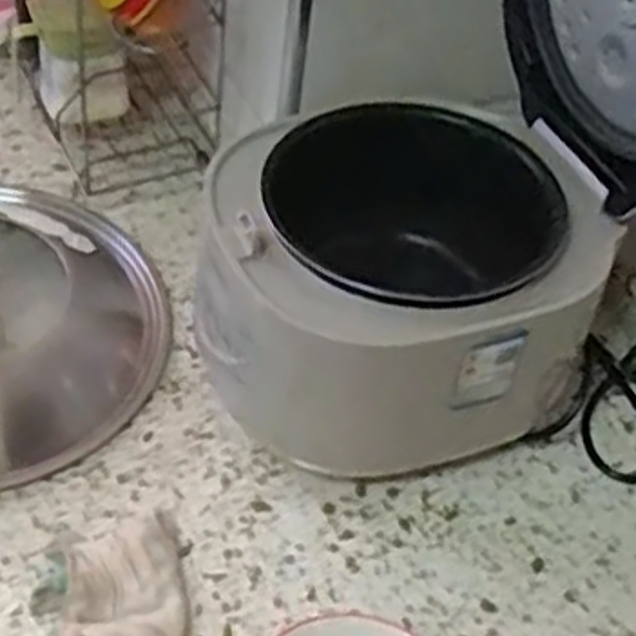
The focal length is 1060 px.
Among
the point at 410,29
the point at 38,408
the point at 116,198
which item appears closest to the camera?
the point at 38,408

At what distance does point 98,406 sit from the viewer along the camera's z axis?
0.796 metres

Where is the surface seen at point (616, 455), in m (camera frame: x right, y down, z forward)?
(0.216, 0.100, 0.806)

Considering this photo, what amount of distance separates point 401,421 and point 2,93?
57.6cm

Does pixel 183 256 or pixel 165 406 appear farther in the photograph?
pixel 183 256

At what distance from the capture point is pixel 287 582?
707 millimetres

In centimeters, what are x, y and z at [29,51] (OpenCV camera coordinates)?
(-27.5, -25.5, 97.9)

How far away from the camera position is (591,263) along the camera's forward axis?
28.05 inches

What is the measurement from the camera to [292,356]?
0.689 metres

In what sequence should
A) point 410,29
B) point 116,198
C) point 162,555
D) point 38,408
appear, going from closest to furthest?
point 162,555 < point 38,408 < point 410,29 < point 116,198

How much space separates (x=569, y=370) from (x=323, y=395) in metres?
0.188

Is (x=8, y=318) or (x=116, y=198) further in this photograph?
(x=116, y=198)

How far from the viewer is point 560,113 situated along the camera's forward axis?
74.6 centimetres

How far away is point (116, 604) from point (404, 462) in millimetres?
223

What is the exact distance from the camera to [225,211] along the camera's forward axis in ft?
2.332

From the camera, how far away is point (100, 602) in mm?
660

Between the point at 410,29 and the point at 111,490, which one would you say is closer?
the point at 111,490

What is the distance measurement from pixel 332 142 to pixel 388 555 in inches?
11.77

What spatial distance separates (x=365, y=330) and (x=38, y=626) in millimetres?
278

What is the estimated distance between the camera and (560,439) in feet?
2.662

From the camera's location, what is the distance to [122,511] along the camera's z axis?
73.1cm

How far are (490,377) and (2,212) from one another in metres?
0.439

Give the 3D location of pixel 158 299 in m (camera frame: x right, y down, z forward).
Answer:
(-0.133, -0.015, 0.874)
